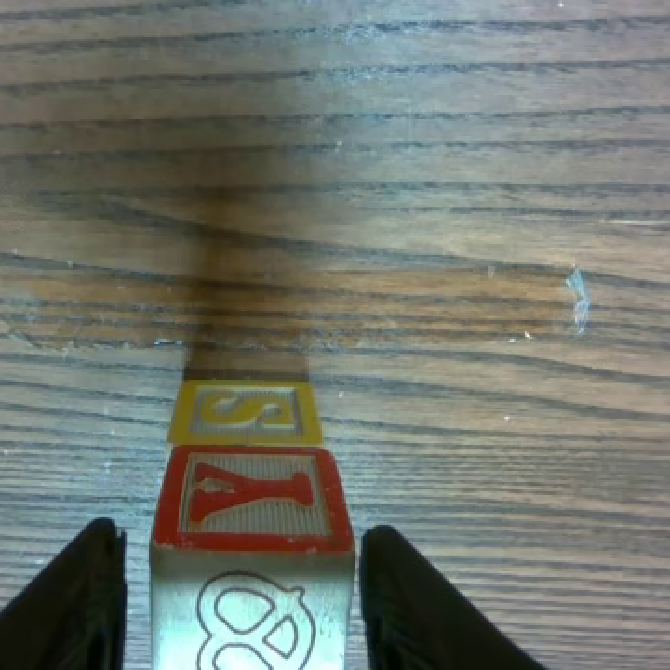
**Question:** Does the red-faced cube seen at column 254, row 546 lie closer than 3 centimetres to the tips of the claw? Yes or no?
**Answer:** Yes.

